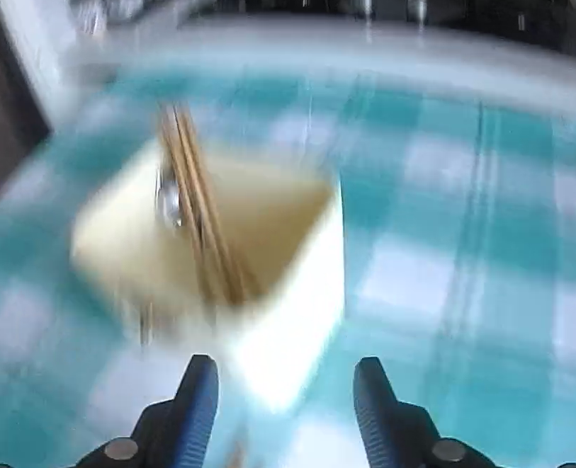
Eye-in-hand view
Is the point at (191, 88) set back farther from the camera than the point at (131, 418)? True or false?
true
Let me check the distance from the point at (232, 339) to the point at (131, 418).
Best guess: 153 millimeters.
Between the point at (73, 69) and the point at (326, 292), which is at greater depth?
The point at (73, 69) is farther.
Depth to the point at (390, 213), please.
422 millimeters from the camera.
So is the point at (232, 339) further from the camera than 400 millimeters, would you say? True or false?
false
depth from camera for the point at (390, 9)
627 millimeters from the camera.
Estimate the true distance between the point at (390, 213) and the point at (191, 88).
About 389 millimeters, straight-line.
